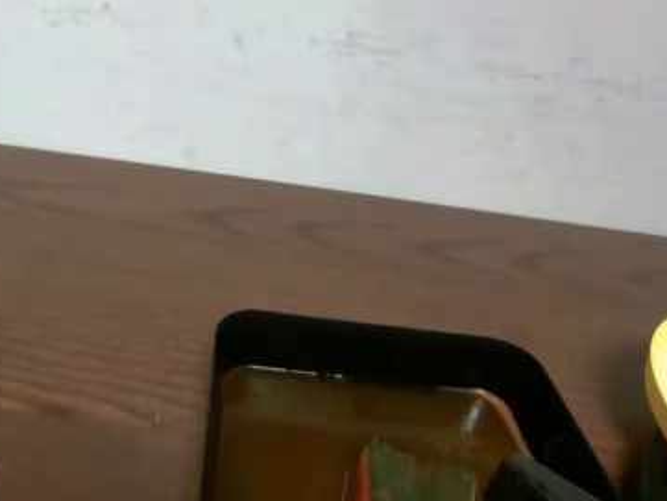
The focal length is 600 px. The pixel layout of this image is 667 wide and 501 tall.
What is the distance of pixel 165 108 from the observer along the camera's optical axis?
1.849ft

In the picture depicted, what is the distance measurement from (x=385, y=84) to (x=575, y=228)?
0.255 meters

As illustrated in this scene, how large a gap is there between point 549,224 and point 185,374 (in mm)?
448

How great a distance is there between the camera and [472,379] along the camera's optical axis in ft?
1.212

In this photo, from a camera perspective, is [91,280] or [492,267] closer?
[91,280]

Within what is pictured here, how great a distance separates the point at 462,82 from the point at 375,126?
87 millimetres

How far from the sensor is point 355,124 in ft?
1.942

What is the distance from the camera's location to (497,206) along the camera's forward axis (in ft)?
2.139

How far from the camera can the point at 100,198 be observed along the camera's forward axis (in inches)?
19.96

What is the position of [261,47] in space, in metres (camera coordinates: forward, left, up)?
(0.546, 0.066, 0.184)

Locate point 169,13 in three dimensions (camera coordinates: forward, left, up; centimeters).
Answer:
(52.3, 14.6, 21.0)

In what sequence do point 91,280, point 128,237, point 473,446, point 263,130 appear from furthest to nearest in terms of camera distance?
point 263,130 → point 128,237 → point 91,280 → point 473,446

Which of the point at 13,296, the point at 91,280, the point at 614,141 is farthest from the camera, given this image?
the point at 614,141

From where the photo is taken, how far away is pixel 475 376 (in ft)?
1.210

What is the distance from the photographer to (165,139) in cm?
58.0

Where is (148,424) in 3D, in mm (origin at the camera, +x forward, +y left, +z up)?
(303, 97, -92)

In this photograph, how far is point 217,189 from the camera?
0.573 meters

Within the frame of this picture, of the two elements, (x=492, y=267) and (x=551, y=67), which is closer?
(x=492, y=267)

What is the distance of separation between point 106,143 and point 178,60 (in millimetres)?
112

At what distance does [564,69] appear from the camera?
0.589m

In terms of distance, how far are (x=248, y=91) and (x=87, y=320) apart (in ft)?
0.952

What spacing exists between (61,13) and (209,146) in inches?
7.03

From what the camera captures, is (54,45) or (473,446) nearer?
(473,446)
